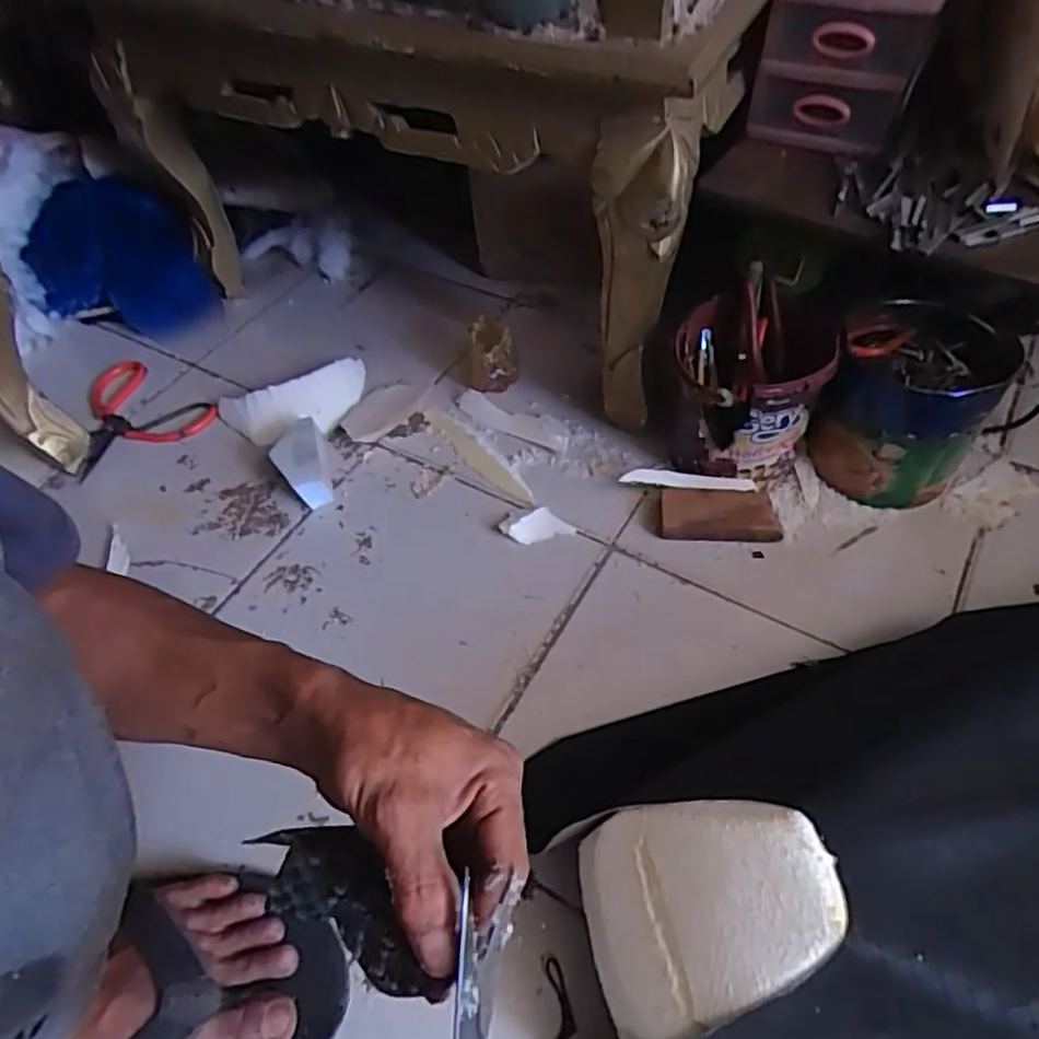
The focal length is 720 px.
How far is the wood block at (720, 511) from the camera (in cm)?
70.5
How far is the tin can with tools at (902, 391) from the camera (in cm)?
69.8
